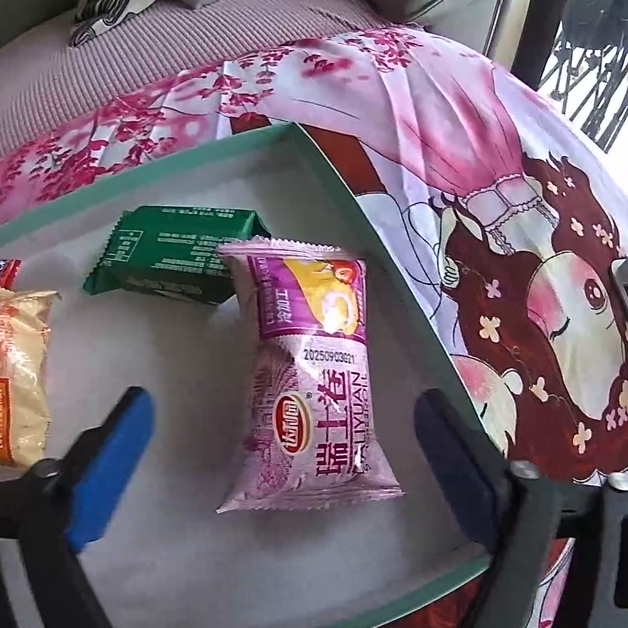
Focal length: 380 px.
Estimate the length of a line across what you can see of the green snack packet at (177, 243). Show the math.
Actual size ≈ 4.4 cm
Edges: (173, 297), (180, 206)
Apparent size = √((180 - 173)² + (297 - 206)²) = 91 px
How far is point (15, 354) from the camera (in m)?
0.136
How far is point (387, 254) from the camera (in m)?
0.152
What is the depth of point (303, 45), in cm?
30.8
